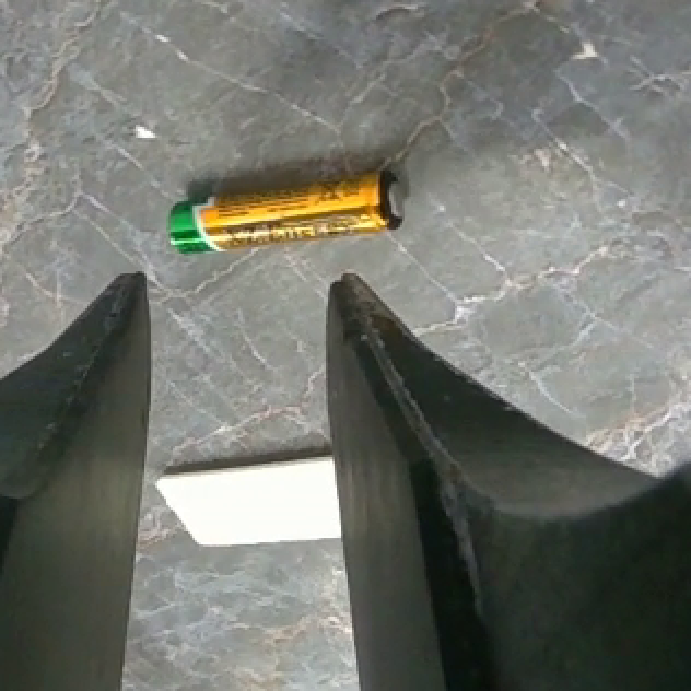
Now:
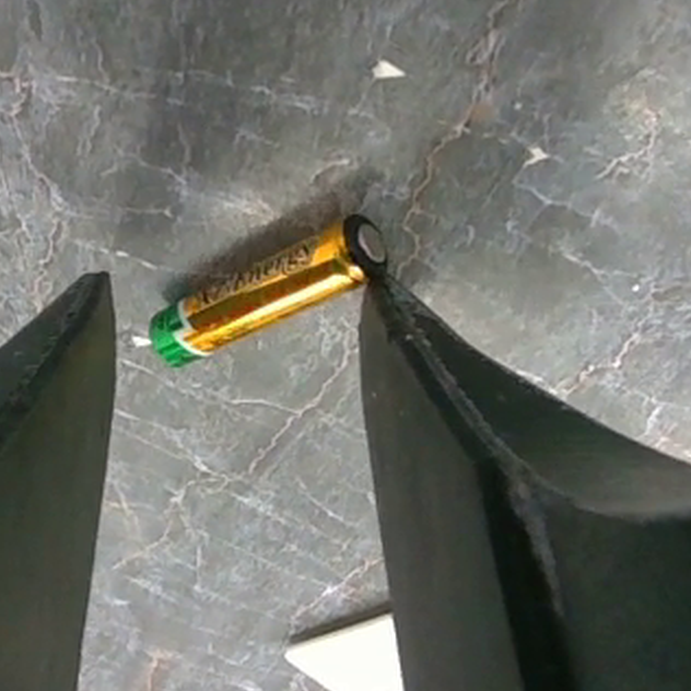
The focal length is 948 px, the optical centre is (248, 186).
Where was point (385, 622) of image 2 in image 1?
[265, 470]
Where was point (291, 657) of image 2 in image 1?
[162, 486]
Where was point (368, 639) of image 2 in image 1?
[241, 486]
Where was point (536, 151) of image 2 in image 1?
[588, 48]
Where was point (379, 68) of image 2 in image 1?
out of view
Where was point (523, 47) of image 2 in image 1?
out of view
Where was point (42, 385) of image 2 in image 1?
on the gripper
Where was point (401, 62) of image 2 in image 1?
out of view
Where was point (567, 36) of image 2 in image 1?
out of view
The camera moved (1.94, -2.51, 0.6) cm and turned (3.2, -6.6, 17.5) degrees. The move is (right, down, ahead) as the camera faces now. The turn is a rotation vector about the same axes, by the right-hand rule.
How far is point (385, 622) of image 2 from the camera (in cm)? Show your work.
Same point in image 1: (265, 470)
Lens distortion: small
With the camera's turn undone = (265, 470) rotated by (-3.2, 6.6, -17.5) degrees = (471, 497)
Shift in y = 497 − 622 = -125 px
Pixels from centre = 497 − 186 = 311 px
Depth = (focal length × move down − pixels from centre × move ahead) / shift = (948 × (-2.51) − 311 × 0.6) / (-125) = (-2379.48 − 186.6) / (-125) = -2566.08 / (-125) = 20.5 cm
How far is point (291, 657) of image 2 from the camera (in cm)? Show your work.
Same point in image 1: (162, 486)
Lens distortion: small
With the camera's turn undone = (162, 486) rotated by (-3.2, 6.6, -17.5) degrees = (373, 541)
Shift in y = 541 − 657 = -116 px
Pixels from centre = 541 − 186 = 355 px
Depth = (focal length × move down − pixels from centre × move ahead) / shift = (948 × (-2.51) − 355 × 0.6) / (-116) = (-2379.48 − 213) / (-116) = -2592.48 / (-116) = 22.3 cm
